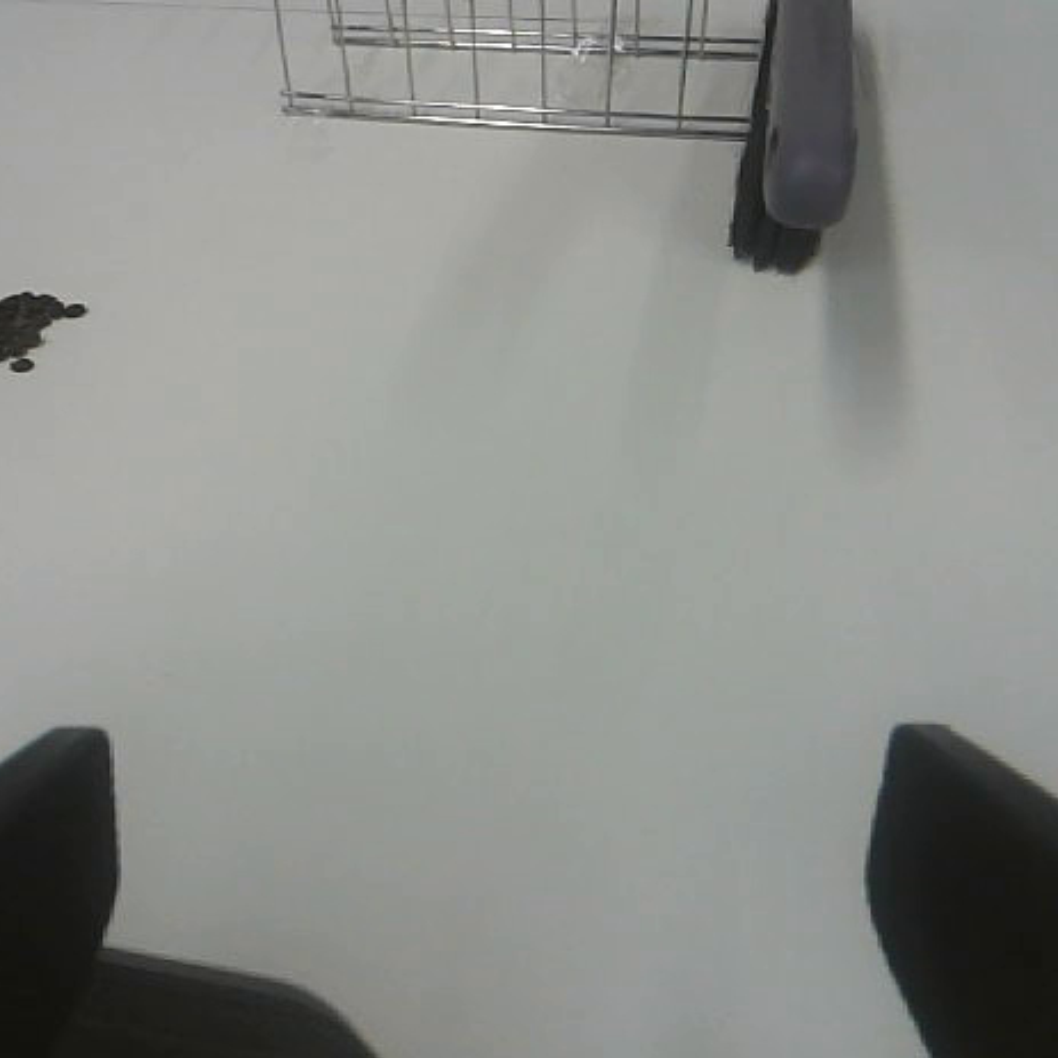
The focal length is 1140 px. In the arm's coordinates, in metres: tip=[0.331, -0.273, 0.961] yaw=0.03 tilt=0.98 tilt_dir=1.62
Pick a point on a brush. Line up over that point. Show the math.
Brush: pixel (796, 129)
Spot straight below the gripper: below the picture
Gap right in the picture: about 0.098 m
Gap up in the picture: about 0.260 m
Picture right, in the arm's axes = (cos(yaw), sin(yaw)) = (cos(0.03), sin(0.03)) = (1.000, 0.030)
Picture up, in the arm's axes = (-sin(yaw), cos(yaw)) = (-0.030, 1.000)
Move = gap right * picture right + gap up * picture up = 0.098 * (1.000, 0.030) + 0.260 * (-0.030, 1.000) = (0.090, 0.263) m
Target = tip + move = (0.331, -0.273) + (0.090, 0.263) = (0.421, -0.010) m
Length of the move = sqrt(0.090^2 + 0.263^2) = 0.278 m
Lined up already (within 0.02 m)? 0.278 >= 0.02, so no
